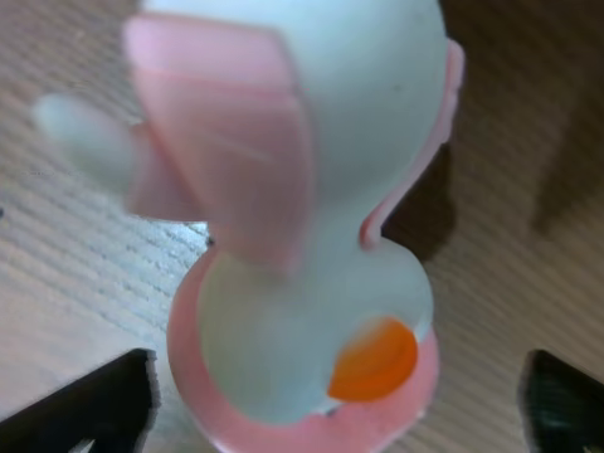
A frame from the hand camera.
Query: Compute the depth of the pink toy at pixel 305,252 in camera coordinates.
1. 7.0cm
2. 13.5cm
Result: 1
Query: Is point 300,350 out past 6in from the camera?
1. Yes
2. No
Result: 2
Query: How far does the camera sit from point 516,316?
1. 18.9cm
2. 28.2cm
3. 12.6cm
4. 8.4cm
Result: 3
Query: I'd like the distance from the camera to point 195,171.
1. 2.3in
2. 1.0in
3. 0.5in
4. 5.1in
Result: 1
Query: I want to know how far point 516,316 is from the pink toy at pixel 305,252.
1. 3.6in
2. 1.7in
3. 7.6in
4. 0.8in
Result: 1
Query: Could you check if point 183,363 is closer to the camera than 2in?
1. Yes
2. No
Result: 2
